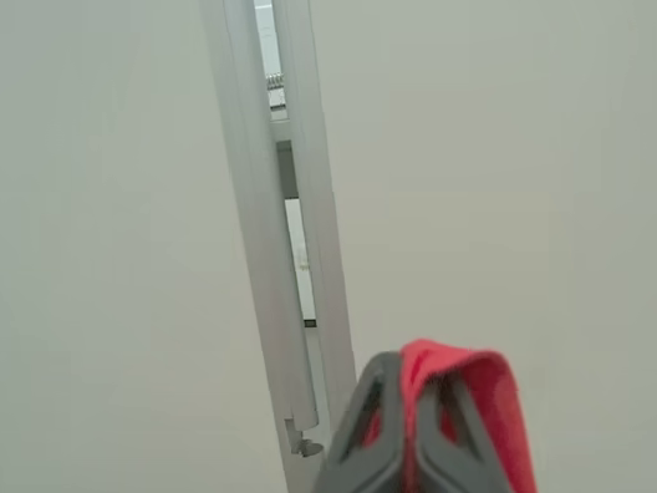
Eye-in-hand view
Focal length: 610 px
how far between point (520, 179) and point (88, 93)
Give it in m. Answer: 0.375
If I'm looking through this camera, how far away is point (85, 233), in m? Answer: 0.587
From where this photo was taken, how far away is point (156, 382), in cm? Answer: 58.4
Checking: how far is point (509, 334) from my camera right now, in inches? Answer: 18.6
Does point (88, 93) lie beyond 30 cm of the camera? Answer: yes
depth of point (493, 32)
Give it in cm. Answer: 46.0
